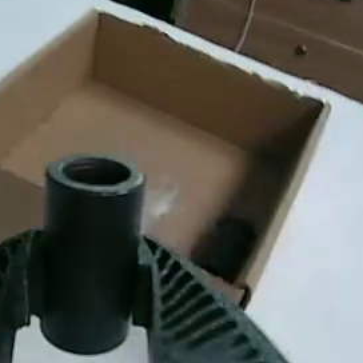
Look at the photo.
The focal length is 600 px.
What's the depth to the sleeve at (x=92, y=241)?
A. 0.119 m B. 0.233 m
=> A. 0.119 m
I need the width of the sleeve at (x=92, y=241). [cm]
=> 2.3 cm
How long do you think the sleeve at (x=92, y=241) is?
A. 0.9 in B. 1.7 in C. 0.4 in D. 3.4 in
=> B. 1.7 in
